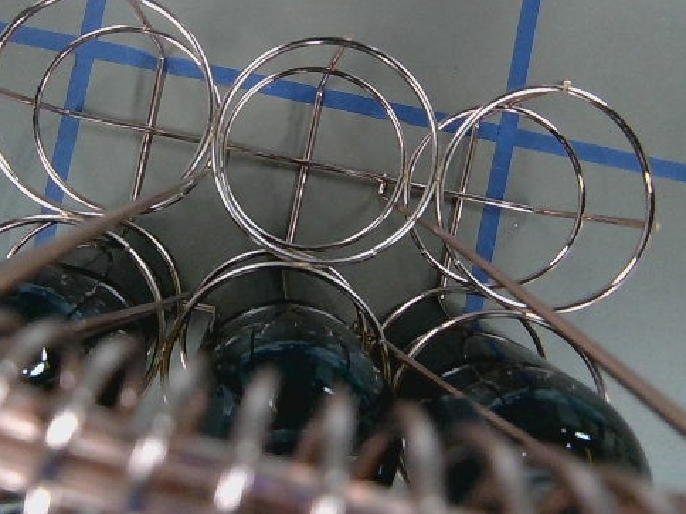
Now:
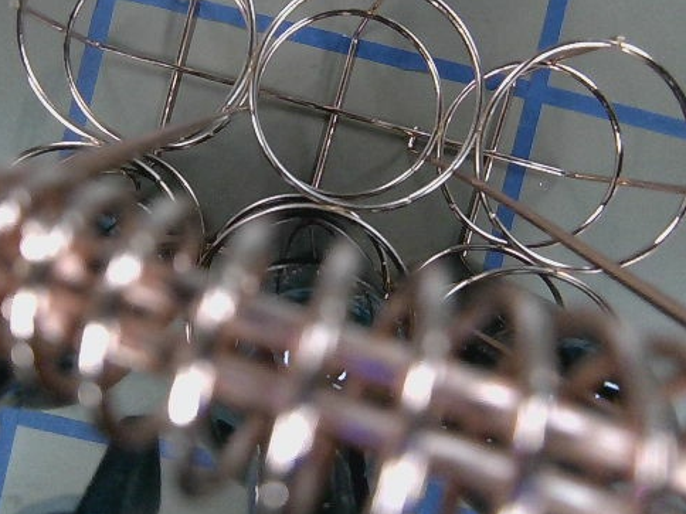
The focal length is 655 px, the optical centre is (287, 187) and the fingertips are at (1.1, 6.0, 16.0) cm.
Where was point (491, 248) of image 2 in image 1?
[466, 291]
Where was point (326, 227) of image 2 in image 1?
[301, 275]
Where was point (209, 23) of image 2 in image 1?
[181, 80]
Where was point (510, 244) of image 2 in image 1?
[481, 289]
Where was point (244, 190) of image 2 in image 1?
[222, 242]
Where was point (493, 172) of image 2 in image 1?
[466, 213]
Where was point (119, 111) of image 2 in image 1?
[93, 176]
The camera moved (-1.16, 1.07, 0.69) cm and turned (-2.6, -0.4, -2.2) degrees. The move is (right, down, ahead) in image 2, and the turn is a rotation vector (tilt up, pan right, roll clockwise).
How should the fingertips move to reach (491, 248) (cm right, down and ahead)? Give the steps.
In image 1: (466, 291)
Lens distortion: small
Corrected for the turn = (466, 291) rotated by (2.6, 0.4, 2.2) degrees = (466, 268)
Disparity in x = 466 − 491 = -25 px
Pixels from centre = 466 − 287 = 179 px
Depth = (focal length × move right − pixels from centre × move ahead) ÷ disparity = (655 × (-1.16) − 179 × 0.69) ÷ (-25) = (-759.8 − 123.51) ÷ (-25) = -883.31 ÷ (-25) = 35.3 cm
Right of the camera = (x − centre x) × depth ÷ focal length = (491 − 287) × 35.3 ÷ 655 = 11.0 cm
Down from the camera = (y − centre y) × depth ÷ focal length = (248 − 187) × 35.3 ÷ 655 = 3.3 cm
Offset = (right, down, depth) − fingertips = (11.0, 3.3, 35.3) − (1.1, 6.0, 16.0) = (9.9, -2.7, 19.3) cm
Would closing now pinch that exact spot? no
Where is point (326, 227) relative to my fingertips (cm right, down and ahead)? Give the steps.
In image 1: (301, 275)
Lens distortion: small
Corrected for the turn = (301, 275) rotated by (2.6, 0.4, 2.2) degrees = (303, 245)
Disparity in x = 303 − 326 = -23 px
Pixels from centre = 303 − 287 = 16 px
Depth = (focal length × move right − pixels from centre × move ahead) ÷ disparity = (655 × (-1.16) − 16 × 0.69) ÷ (-23) = (-759.8 − 11.04) ÷ (-23) = -770.84 ÷ (-23) = 33.5 cm
Right of the camera = (x − centre x) × depth ÷ focal length = (326 − 287) × 33.5 ÷ 655 = 2.0 cm
Down from the camera = (y − centre y) × depth ÷ focal length = (227 − 187) × 33.5 ÷ 655 = 2.0 cm
Offset = (right, down, depth) − fingertips = (2.0, 2.0, 33.5) − (1.1, 6.0, 16.0) = (0.9, -4.0, 17.5) cm
Would closing now pinch that exact spot? no
